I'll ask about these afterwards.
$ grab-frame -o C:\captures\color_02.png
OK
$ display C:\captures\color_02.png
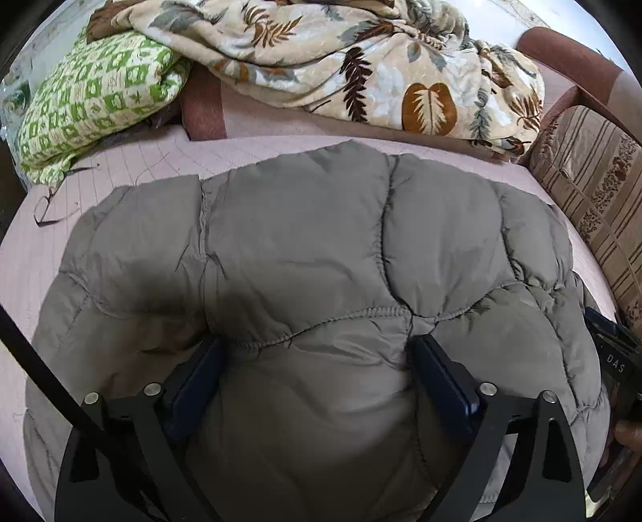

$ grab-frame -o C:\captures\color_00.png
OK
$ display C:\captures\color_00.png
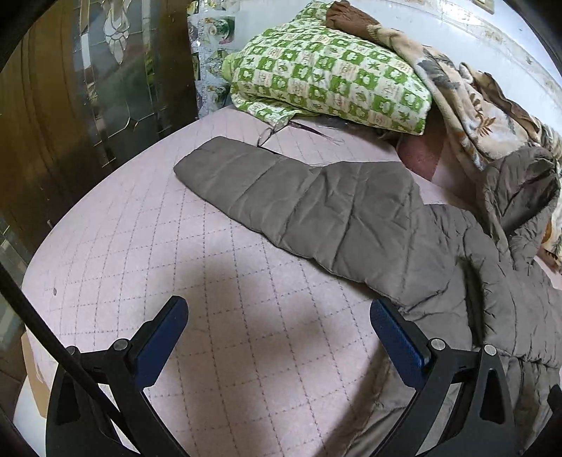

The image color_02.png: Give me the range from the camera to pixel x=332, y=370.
0.093 m
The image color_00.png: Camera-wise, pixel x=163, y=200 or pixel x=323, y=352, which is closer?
pixel x=323, y=352
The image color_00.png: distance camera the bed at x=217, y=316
0.187 m
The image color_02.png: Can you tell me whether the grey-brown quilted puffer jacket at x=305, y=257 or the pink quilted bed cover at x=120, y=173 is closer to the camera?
the grey-brown quilted puffer jacket
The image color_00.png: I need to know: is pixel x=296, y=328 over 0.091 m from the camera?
yes
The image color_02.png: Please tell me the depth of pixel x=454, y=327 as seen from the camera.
0.106 m
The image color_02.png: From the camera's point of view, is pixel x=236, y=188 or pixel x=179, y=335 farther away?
pixel x=236, y=188
